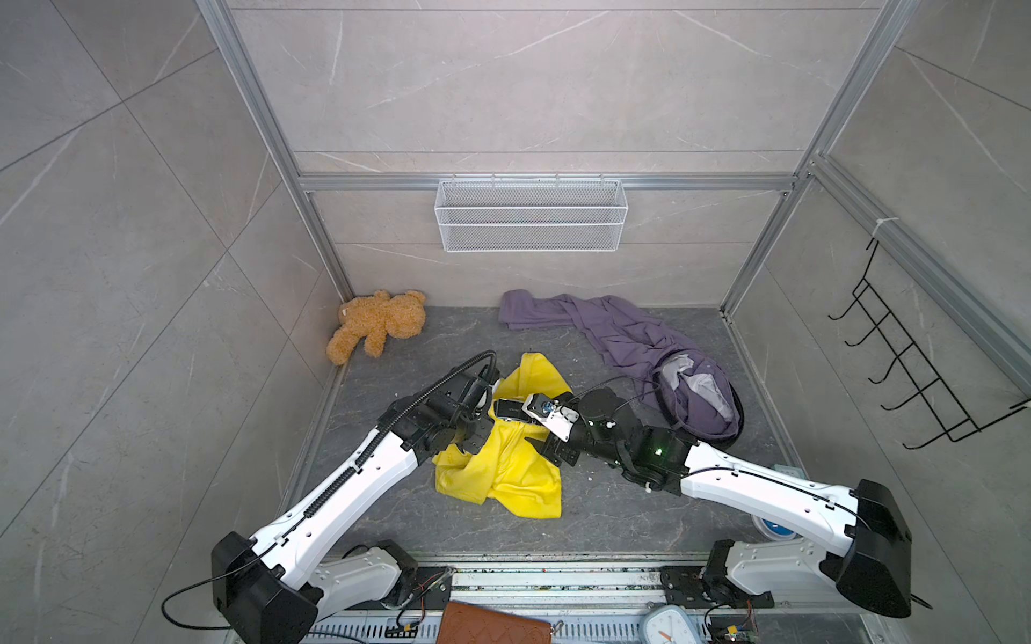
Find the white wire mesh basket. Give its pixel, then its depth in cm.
(469, 221), 95.3 cm
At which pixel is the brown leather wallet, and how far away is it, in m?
(462, 622), 0.695 m
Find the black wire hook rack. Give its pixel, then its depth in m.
(924, 402), 0.643 m
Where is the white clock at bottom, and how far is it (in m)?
(661, 624), 0.694 m
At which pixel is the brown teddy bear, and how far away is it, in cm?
(372, 318), 107.6 cm
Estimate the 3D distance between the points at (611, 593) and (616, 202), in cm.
84.1
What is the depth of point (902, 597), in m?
0.40
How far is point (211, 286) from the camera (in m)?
0.70
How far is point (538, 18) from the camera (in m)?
0.70
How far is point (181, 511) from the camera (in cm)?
65.1
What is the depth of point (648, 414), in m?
0.99
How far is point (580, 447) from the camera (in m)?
0.63
